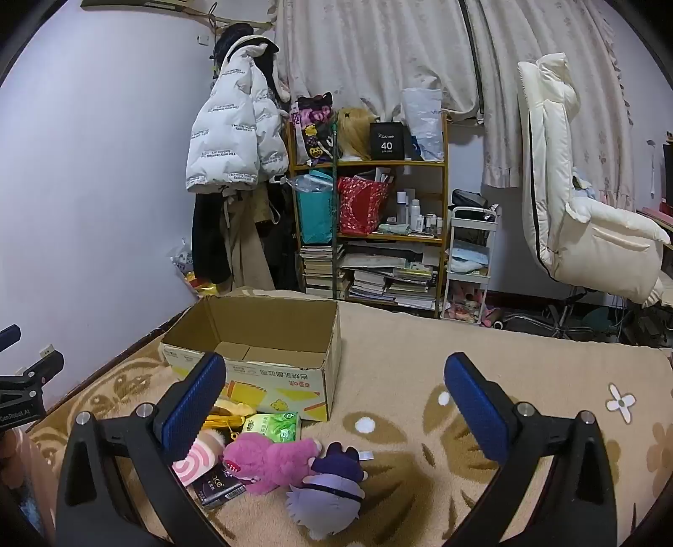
Who's closer to the camera, the green tissue pack near (x=274, y=427) or the dark packet near (x=219, y=488)? The dark packet.
the purple plush doll near (x=332, y=488) vs the pink plush near (x=269, y=459), which is further away The pink plush.
What's the distance between the dark packet near (x=219, y=488) and the white cart near (x=469, y=261) in cm? About 109.0 cm.
From the camera, how far is the cluttered shelf near (x=370, y=223) in cm? About 111.4 cm.
